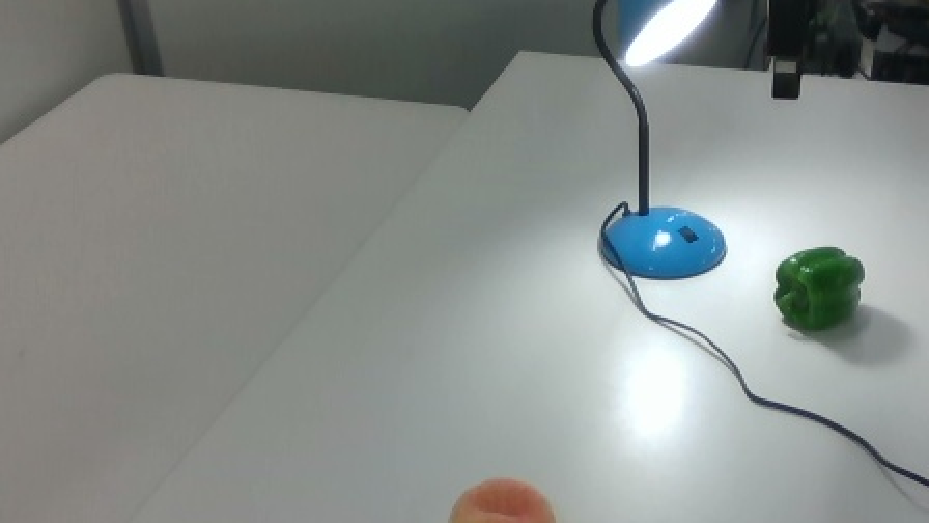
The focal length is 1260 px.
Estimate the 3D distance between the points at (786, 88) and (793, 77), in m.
0.010
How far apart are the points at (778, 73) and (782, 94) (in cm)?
2.2
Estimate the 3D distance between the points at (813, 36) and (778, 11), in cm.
12.1
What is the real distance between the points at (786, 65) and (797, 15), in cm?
5.6
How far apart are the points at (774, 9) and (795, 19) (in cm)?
1.7
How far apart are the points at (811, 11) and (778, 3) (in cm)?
4.4
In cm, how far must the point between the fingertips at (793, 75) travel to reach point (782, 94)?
4.1
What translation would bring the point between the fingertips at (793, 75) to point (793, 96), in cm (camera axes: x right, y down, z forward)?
-0.7, 2.5, -3.2
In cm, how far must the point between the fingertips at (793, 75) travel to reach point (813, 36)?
4.2
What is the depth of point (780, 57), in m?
0.990
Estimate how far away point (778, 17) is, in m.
0.953
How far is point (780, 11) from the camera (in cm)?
95.0
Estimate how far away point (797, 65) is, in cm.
99.8
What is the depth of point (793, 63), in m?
0.991
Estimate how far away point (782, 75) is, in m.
1.000
